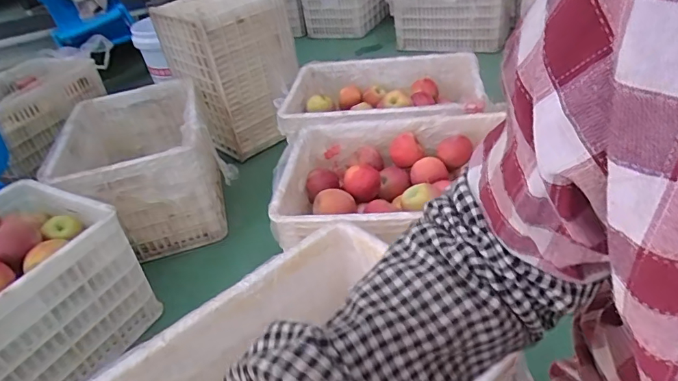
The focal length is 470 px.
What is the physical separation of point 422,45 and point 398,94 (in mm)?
1048

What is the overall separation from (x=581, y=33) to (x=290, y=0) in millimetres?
2326

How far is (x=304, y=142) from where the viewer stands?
1.005 m

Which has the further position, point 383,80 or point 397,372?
point 383,80

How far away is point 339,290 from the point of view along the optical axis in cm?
79.2

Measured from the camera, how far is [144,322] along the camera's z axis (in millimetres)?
1010

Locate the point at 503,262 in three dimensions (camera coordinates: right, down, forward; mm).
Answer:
(108, 48, 308)

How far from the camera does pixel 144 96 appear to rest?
138.4 cm

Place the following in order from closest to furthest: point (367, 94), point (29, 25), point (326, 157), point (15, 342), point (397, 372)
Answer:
point (397, 372) → point (15, 342) → point (326, 157) → point (367, 94) → point (29, 25)

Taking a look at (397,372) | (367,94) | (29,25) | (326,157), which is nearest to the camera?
(397,372)

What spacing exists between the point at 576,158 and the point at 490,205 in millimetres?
120

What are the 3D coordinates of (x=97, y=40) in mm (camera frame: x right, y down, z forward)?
(-887, -552, 1719)

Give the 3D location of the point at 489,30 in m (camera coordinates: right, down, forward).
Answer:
(0.654, -0.696, 2.034)

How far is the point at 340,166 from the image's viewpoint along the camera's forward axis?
1091 mm

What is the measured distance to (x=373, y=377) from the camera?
27.7 cm

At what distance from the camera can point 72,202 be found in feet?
3.123

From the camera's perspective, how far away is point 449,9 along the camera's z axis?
2019 mm

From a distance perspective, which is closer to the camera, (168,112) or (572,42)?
(572,42)

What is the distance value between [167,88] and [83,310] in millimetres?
734

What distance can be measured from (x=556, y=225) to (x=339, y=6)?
2306 mm

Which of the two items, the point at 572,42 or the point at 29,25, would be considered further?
the point at 29,25

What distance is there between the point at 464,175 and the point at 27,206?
1.045m

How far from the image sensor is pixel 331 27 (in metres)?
2.440
